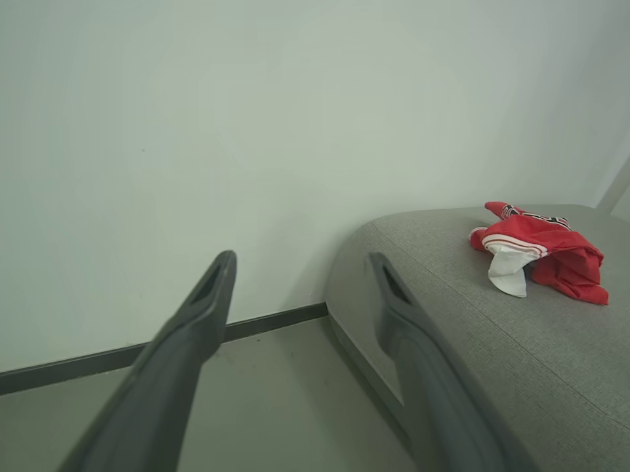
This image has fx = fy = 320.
The camera sees point <93, 40> at a depth of 30.6 cm.
Point <20, 257> is at a depth of 38.2 cm.
Point <254, 59> appears at a camera distance of 39.6 cm.
Measured from the camera, point <289, 185> is 53.4 cm away.
The distance between the lens and point <357, 153> is 57.1 cm.
The range from the camera to point <486, 311> is 43.9 cm.
